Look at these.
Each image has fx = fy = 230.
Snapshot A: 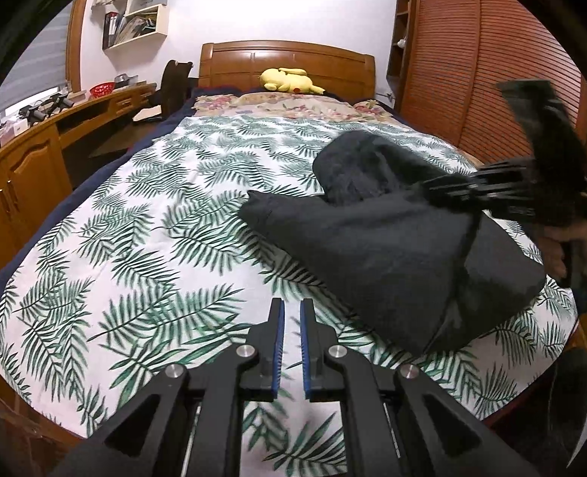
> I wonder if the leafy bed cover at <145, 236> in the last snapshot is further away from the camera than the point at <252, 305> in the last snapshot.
yes
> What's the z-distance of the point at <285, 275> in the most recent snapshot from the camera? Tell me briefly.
262 millimetres or so.
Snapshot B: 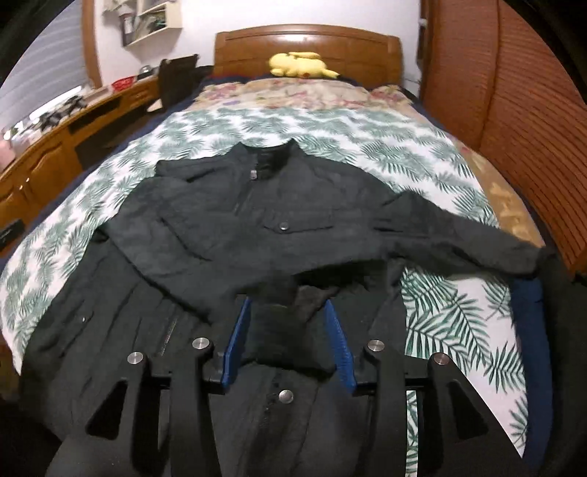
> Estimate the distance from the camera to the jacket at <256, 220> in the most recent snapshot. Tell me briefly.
Depth: 354 millimetres.
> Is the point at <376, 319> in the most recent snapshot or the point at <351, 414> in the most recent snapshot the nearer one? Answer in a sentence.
The nearer one is the point at <351, 414> in the most recent snapshot.
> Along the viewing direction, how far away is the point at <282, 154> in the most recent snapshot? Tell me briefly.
Depth: 445 millimetres.
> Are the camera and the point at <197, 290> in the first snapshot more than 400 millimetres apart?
no
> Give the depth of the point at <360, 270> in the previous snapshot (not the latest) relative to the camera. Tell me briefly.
Approximately 180 millimetres.
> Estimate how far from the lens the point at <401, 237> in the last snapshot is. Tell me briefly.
Approximately 284 millimetres.
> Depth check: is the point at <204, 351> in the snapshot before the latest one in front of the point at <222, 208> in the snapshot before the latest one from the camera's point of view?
yes
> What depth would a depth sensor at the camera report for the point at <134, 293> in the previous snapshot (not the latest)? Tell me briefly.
208 millimetres, roughly.
